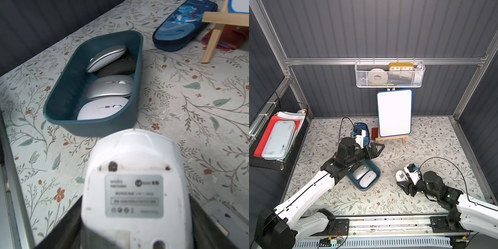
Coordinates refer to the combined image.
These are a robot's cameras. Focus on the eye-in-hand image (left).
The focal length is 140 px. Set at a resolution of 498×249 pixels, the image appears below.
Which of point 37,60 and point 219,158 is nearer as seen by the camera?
point 219,158

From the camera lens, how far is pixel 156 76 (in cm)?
31.2

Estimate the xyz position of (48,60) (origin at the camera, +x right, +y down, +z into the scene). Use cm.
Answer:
(-25.7, -20.4, 50.2)

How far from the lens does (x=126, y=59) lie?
0.328 metres

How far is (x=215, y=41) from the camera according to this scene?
25.2 cm

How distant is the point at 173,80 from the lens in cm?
29.0

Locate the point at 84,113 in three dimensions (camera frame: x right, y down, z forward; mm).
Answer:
(-74, -20, 276)

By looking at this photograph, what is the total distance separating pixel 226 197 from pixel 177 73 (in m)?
0.234

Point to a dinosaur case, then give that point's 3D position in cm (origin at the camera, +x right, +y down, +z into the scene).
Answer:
(180,23), at (14.2, -23.8, 33.8)

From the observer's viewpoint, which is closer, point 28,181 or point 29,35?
point 28,181

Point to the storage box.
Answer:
[95,128]

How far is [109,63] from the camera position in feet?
1.105

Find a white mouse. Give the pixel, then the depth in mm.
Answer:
(134,182), 66 mm

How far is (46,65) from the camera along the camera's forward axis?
48.5cm

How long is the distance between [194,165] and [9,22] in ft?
2.249

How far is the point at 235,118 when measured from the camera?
20.7 centimetres

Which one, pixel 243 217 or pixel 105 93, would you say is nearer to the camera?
pixel 243 217

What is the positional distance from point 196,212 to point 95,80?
30.8 centimetres

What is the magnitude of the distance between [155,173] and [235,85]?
0.272 meters

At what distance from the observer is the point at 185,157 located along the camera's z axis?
0.654 feet
